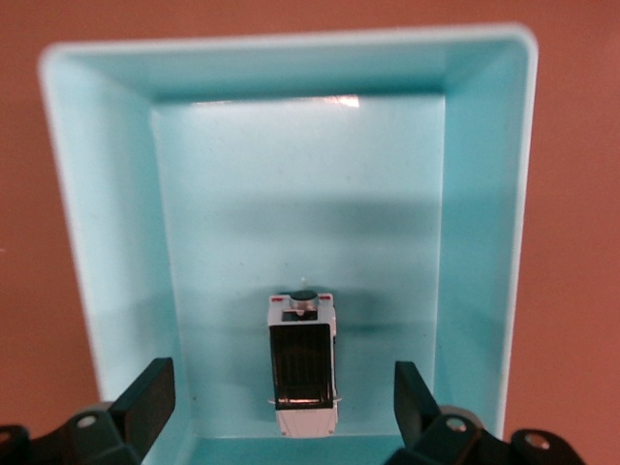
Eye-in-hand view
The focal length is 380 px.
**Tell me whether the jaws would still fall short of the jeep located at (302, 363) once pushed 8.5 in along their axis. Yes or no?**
no

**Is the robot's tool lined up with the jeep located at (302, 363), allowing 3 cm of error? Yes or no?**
no

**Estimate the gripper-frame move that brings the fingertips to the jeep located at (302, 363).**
right 0.2 in, down 1.7 in, forward 3.8 in

